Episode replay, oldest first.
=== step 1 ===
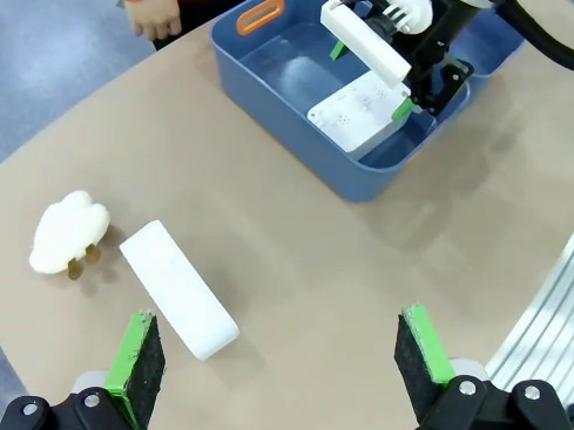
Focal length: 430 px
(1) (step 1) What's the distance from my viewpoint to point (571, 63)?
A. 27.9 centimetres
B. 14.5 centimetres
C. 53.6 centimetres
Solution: A
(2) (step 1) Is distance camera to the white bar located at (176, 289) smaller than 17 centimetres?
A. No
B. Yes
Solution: A
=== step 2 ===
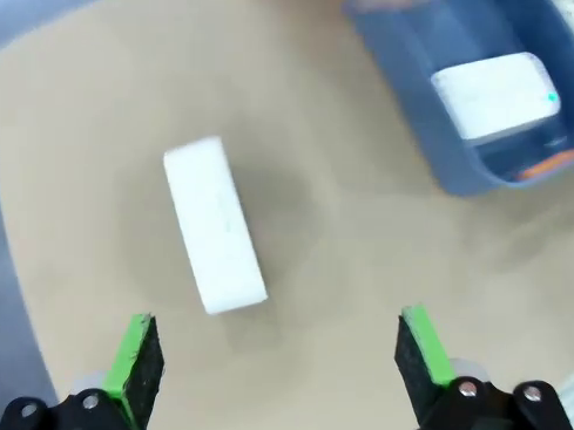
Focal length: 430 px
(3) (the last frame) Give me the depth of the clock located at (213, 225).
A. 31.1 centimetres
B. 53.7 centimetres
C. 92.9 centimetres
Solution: A
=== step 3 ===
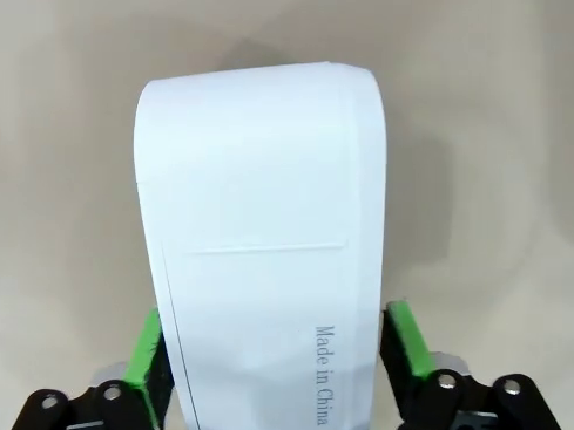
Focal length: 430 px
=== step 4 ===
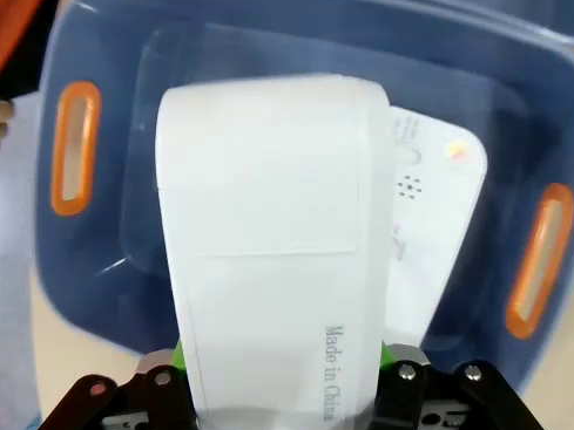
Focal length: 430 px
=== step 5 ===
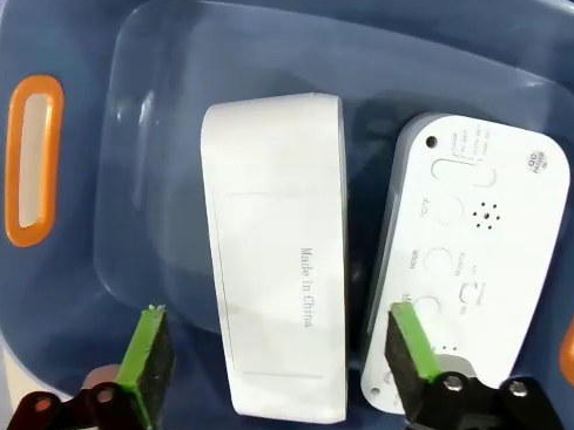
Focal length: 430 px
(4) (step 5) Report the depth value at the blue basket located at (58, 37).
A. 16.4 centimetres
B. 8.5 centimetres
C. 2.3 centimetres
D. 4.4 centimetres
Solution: A
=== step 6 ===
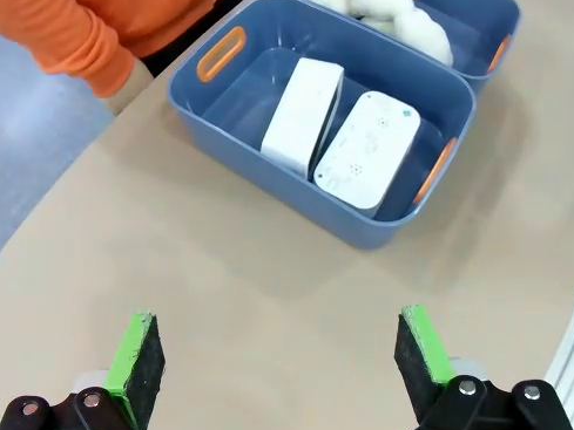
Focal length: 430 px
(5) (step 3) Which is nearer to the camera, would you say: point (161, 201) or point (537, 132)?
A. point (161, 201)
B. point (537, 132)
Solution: A
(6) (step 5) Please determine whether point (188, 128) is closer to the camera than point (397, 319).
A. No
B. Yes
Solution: A
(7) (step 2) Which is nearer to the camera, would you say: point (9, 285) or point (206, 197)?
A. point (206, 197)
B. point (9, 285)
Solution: A
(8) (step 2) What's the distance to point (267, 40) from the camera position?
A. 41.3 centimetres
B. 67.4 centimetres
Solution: A
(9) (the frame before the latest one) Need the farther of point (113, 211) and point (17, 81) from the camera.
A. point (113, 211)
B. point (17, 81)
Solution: A
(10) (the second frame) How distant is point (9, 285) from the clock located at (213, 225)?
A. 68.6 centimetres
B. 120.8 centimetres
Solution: B
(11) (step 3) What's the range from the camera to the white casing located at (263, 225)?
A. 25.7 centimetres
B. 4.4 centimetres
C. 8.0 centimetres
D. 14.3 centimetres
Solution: C
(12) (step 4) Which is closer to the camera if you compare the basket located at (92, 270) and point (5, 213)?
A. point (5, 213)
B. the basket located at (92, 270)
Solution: B
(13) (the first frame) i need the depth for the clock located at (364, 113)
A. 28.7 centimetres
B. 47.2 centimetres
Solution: B
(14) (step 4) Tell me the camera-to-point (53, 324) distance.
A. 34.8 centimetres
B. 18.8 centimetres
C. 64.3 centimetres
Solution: A
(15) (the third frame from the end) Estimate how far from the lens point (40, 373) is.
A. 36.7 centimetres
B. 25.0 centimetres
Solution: A
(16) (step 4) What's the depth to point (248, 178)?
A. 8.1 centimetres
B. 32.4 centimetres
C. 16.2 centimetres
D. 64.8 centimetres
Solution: A
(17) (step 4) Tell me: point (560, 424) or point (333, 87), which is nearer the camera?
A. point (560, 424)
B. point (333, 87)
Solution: B
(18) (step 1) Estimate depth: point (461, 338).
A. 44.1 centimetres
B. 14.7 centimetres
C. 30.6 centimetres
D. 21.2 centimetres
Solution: A
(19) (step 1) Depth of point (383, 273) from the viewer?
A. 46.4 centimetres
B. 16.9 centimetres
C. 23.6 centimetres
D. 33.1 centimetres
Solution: A
